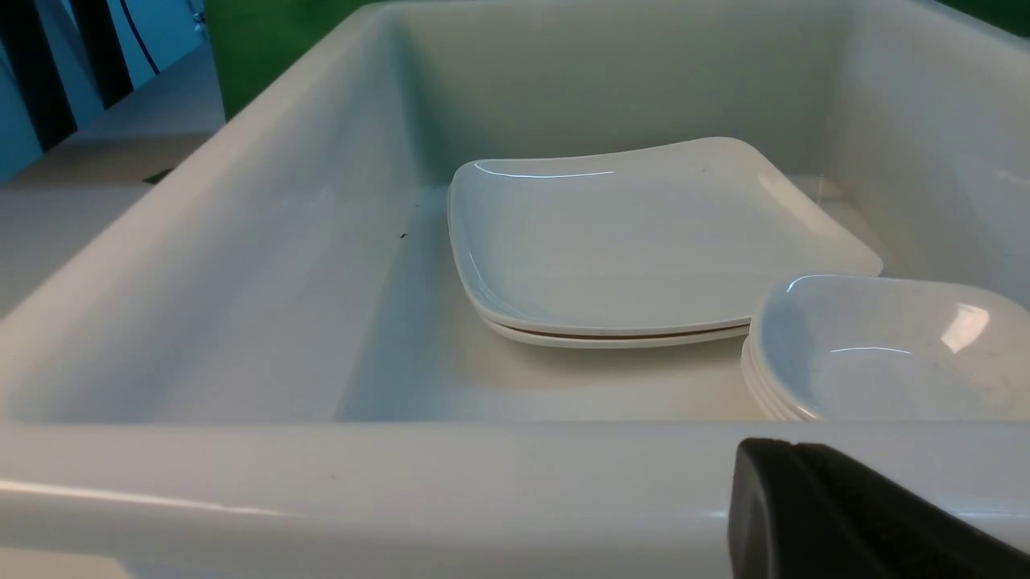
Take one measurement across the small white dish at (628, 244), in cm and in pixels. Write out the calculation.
True span ≈ 23.9 cm
Edge pixels: (455, 259), (834, 221)
Apparent span = √((834 − 455)² + (259 − 221)²) = 381 px
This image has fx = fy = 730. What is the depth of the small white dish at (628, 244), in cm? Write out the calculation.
Depth = focal length × true span ÷ apparent span = 730 × 23.9 ÷ 381 = 45.8 cm
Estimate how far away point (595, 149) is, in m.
0.601
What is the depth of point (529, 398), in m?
0.372
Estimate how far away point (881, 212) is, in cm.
49.3
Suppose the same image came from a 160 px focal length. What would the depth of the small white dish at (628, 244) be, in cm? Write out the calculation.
Depth = focal length × true span ÷ apparent span = 160 × 23.9 ÷ 381 = 10.0 cm
